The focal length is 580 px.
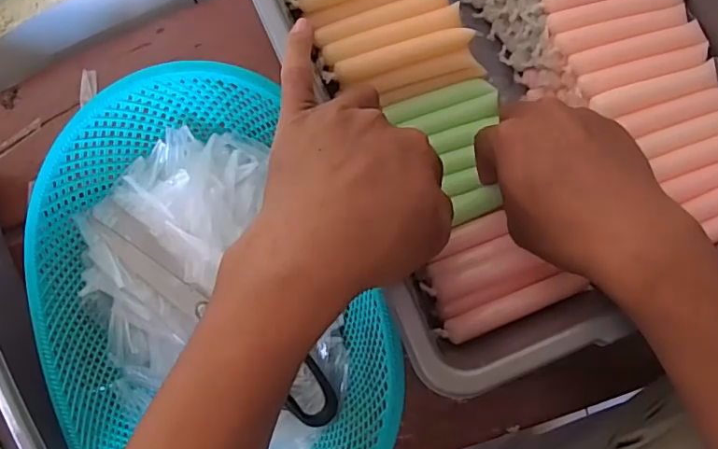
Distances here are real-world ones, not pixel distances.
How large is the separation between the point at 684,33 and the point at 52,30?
0.532m

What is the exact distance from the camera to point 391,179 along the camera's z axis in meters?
0.263

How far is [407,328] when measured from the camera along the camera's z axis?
11.53 inches

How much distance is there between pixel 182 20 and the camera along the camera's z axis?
0.479 metres

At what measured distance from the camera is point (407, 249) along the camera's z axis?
264 mm

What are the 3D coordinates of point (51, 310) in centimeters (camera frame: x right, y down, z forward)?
(-20.9, 5.1, 34.6)

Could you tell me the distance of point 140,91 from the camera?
356 mm

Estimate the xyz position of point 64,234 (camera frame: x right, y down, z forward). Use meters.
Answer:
(-0.207, 0.001, 0.367)

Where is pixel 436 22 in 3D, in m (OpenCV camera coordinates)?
(0.057, -0.152, 0.407)

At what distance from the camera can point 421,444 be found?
0.400 meters

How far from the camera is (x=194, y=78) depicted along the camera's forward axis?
0.358m

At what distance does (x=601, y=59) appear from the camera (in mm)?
350

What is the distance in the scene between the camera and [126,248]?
1.268 feet
